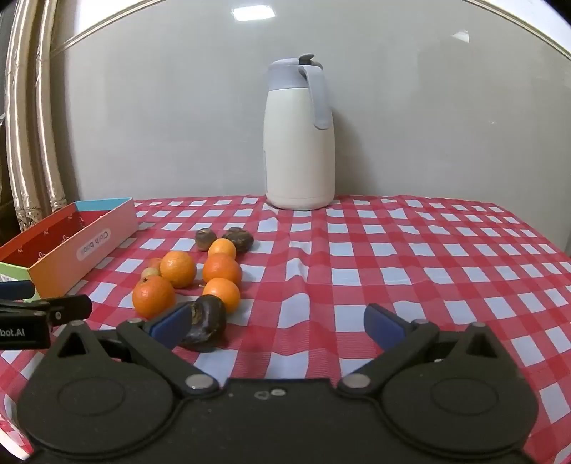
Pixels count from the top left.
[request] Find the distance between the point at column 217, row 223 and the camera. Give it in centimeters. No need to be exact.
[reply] 42
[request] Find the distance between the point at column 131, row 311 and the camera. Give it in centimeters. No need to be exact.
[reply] 23
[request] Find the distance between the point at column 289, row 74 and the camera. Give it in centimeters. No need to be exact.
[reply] 36
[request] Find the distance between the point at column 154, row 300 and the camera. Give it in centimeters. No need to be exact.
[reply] 21
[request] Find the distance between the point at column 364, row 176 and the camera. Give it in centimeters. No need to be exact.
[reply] 55
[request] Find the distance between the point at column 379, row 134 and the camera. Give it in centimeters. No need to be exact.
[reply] 50
